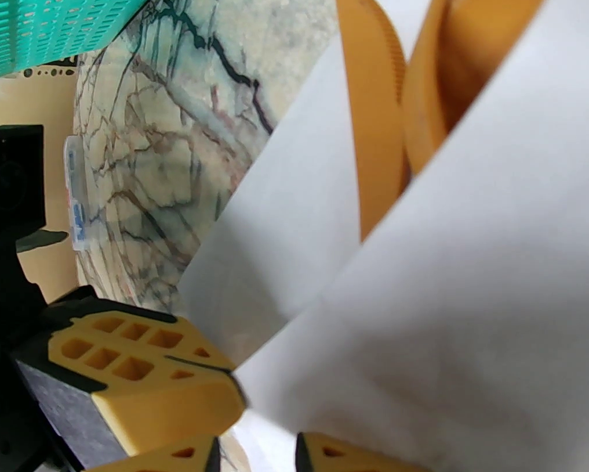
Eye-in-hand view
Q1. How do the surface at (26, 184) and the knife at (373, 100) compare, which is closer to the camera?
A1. The knife at (373, 100).

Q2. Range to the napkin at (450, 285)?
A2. Around 57 mm.

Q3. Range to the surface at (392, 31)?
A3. Around 72 mm.

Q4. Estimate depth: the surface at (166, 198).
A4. Around 181 mm.

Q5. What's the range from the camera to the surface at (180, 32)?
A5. Around 154 mm.

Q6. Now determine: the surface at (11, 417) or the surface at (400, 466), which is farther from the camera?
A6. The surface at (11, 417).

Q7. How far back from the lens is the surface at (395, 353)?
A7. Around 69 mm.

